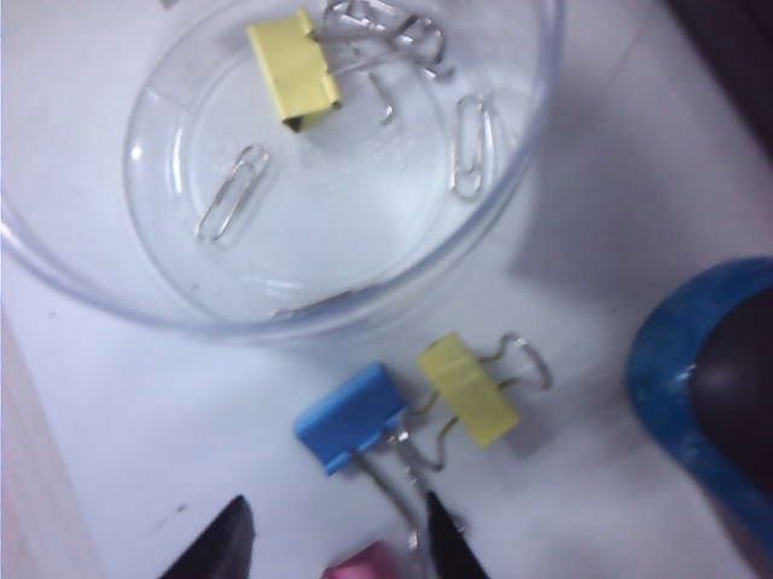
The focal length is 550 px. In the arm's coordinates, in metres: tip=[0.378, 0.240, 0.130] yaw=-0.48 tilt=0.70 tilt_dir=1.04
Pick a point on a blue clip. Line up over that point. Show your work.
Blue clip: at (350, 419)
Where the gripper would land: (351, 464)
Gap right in the picture ≈ 0.000 m
Gap up in the picture ≈ 0.011 m
Picture right, in the arm's axes = (cos(yaw), sin(yaw)) = (cos(-0.48), sin(-0.48)) = (0.887, -0.462)
Picture up, in the arm's axes = (-sin(yaw), cos(yaw)) = (0.462, 0.887)
Move = gap right × picture right + gap up × picture up = 0.000 × (0.887, -0.462) + 0.011 × (0.462, 0.887) = (0.005, 0.010) m
Goal = tip + move = (0.378, 0.240) + (0.005, 0.010) = (0.383, 0.250) m
Length of the move = √(0.005² + 0.010²) = 0.011 m
Lined up to begin with (within 0.02 m)? 0.011 < 0.02, so yes
